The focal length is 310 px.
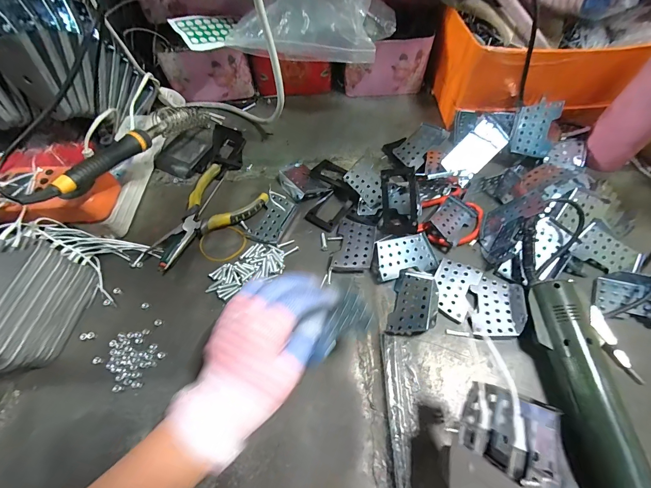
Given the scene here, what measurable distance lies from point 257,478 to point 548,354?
290mm

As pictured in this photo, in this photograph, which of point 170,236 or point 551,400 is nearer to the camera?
point 551,400

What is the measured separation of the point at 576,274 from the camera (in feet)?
1.181

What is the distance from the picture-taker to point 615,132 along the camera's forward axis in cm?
40.1

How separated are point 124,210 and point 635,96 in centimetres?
64.0

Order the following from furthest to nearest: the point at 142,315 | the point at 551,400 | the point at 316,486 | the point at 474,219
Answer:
the point at 474,219 > the point at 142,315 > the point at 551,400 > the point at 316,486

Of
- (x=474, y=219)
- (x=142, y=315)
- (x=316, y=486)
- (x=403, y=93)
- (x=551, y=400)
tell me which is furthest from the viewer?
(x=403, y=93)

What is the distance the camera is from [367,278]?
0.357m

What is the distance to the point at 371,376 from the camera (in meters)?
0.303

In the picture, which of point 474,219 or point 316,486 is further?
point 474,219

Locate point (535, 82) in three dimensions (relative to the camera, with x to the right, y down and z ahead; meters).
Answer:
(0.285, -0.219, 0.417)

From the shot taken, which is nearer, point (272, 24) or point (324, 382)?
point (324, 382)

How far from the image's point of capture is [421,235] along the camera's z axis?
0.371 metres

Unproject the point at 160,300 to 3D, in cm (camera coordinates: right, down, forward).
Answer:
(-18.9, 6.5, 35.1)

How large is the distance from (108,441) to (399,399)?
0.894 feet

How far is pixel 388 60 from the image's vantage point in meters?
0.484

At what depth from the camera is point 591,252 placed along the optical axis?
14.06 inches

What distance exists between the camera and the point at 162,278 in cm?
36.5

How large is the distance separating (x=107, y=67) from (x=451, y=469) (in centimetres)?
62.1

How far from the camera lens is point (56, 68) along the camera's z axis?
1.216 ft

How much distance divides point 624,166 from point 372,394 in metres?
0.480

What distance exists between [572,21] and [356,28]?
0.318 metres

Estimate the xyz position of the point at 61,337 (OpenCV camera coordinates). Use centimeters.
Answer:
(-27.7, 9.8, 32.2)
